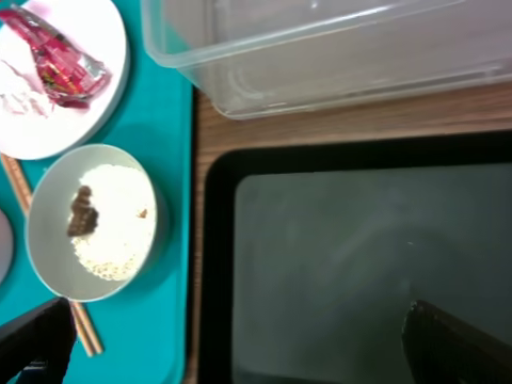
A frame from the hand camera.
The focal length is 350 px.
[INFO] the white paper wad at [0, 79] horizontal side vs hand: left
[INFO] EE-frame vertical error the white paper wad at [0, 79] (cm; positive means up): +3.1
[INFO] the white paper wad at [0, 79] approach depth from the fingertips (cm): 27.4
